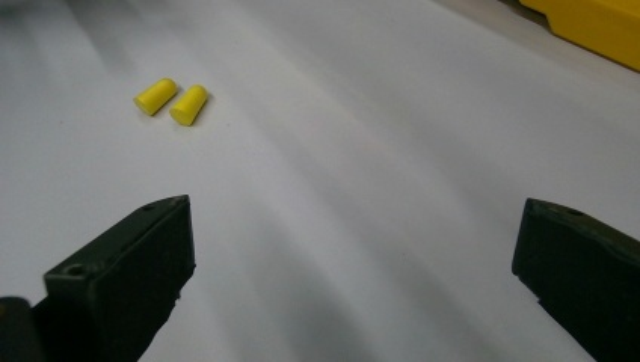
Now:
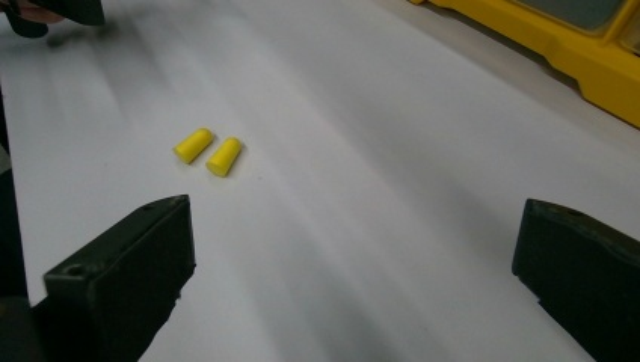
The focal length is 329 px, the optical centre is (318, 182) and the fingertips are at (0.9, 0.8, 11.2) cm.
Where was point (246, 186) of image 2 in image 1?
[214, 134]
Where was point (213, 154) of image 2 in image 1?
[177, 102]
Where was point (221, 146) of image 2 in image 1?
[186, 95]
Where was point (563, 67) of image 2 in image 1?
[533, 3]
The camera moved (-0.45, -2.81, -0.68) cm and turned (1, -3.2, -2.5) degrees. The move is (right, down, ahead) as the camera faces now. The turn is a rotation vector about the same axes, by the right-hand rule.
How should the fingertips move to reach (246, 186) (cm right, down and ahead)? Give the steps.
Same point in image 1: (214, 134)
Lens distortion: small
Without the rotation = (214, 134) rotated by (-1, 3.2, 2.5) degrees = (236, 137)
Parallax in y = 137 - 186 = -49 px
Pixels from centre = 137 - 182 = -45 px
Depth = (focal length · move down - pixels from centre · move ahead) / parallax = (329 · (-2.81) - (-45) · (-0.68)) / (-49) = (-924.49 - 30.6) / (-49) = -955.09 / (-49) = 19.5 cm
Right of the camera = (x - centre x) · depth / focal length = (246 - 318) · 19.5 / 329 = -4.3 cm
Down from the camera = (y - centre y) · depth / focal length = (186 - 182) · 19.5 / 329 = 0.2 cm
Offset = (right, down, depth) - fingertips = (-4.3, 0.2, 19.5) - (0.9, 0.8, 11.2) = (-5.2, -0.6, 8.3) cm
Would closing now pinch that exact spot? no
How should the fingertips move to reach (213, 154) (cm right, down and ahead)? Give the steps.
Same point in image 1: (177, 102)
Lens distortion: small
Without the rotation = (177, 102) rotated by (-1, 3.2, 2.5) degrees = (202, 104)
Parallax in y = 104 - 154 = -50 px
Pixels from centre = 104 - 182 = -78 px
Depth = (focal length · move down - pixels from centre · move ahead) / parallax = (329 · (-2.81) - (-78) · (-0.68)) / (-50) = (-924.49 - 53.04) / (-50) = -977.53 / (-50) = 19.6 cm
Right of the camera = (x - centre x) · depth / focal length = (213 - 318) · 19.6 / 329 = -6.3 cm
Down from the camera = (y - centre y) · depth / focal length = (154 - 182) · 19.6 / 329 = -1.7 cm
Offset = (right, down, depth) - fingertips = (-6.3, -1.7, 19.6) - (0.9, 0.8, 11.2) = (-7.2, -2.5, 8.4) cm
Would closing now pinch that exact spot? no
